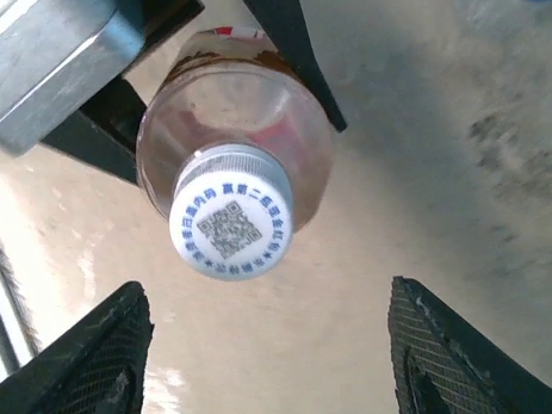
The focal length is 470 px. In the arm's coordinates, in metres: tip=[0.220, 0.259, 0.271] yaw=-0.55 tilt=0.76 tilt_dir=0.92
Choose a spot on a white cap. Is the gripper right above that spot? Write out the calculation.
White cap: at (230, 228)
Where the gripper would land: (238, 284)
Error right in the image ≈ -0.008 m
Error up in the image ≈ 0.017 m
Image right, in the arm's axes = (cos(yaw), sin(yaw)) = (cos(-0.55), sin(-0.55)) = (0.853, -0.523)
Image up, in the arm's axes = (-sin(yaw), cos(yaw)) = (0.523, 0.853)
Move = error right · image right + error up · image up = -0.008 · (0.853, -0.523) + 0.017 · (0.523, 0.853) = (0.002, 0.019) m
Target = tip + move = (0.220, 0.259) + (0.002, 0.019) = (0.222, 0.278) m
Length of the move = √(0.002² + 0.019²) = 0.019 m
Lined up (within 0.02 m)? 0.019 < 0.02, so yes
